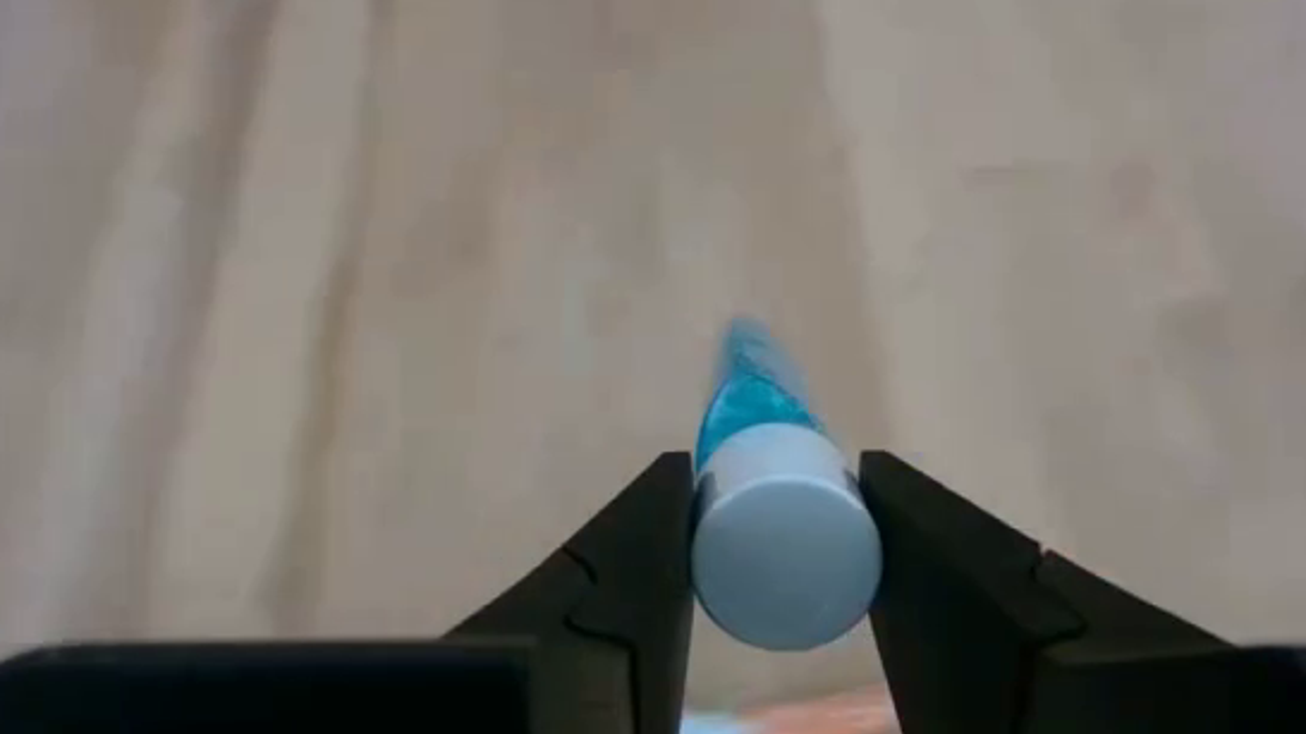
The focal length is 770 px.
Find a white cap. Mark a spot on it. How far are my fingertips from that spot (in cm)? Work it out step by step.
Where the fingertips would meet: pixel (771, 479), depth ≈ 10.9 cm
White cap: pixel (785, 539), depth ≈ 8.6 cm
Forward = object depth - fingertip depth = 8.6 - 10.9 = -2.3 cm
Right of the fingertips ≈ -0.1 cm
Down from the fingertips ≈ 0.3 cm
Total distance = √(forward² + right² + down²) = √((-2.3)² + (-0.1)² + 0.3²) = 2.3 cm
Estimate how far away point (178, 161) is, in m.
0.291
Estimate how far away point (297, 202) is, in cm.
28.7
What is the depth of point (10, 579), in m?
0.227
